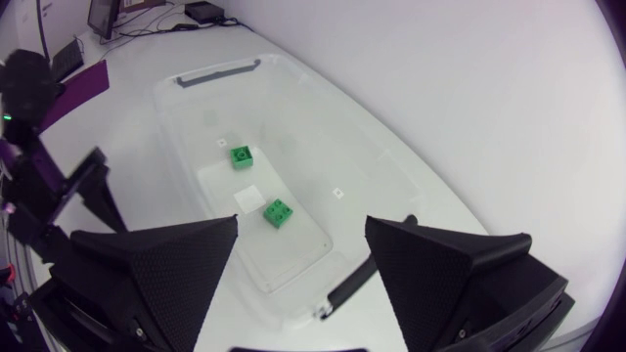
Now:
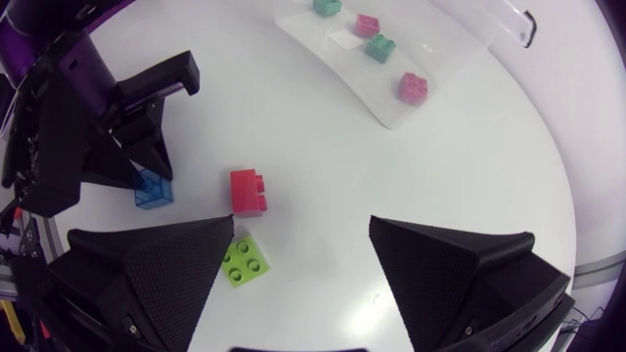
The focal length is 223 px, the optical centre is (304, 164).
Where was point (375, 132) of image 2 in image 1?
[252, 297]
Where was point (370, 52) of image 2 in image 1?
[267, 217]
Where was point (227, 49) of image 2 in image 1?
[153, 204]
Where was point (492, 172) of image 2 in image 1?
[376, 317]
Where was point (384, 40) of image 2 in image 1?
[281, 208]
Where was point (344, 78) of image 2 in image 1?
[236, 248]
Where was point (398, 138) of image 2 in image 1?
[273, 301]
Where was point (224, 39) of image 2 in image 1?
[152, 191]
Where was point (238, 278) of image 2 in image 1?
out of view
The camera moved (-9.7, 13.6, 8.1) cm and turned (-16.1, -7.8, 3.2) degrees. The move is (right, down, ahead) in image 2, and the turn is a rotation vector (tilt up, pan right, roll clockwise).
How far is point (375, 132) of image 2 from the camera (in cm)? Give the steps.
In image 1: (252, 297)
Lens distortion: too large to triangulate
Estimated depth ≈ 22.2 cm
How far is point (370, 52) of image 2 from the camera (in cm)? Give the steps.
In image 1: (267, 217)
Lens distortion: too large to triangulate
Estimated depth ≈ 25.8 cm
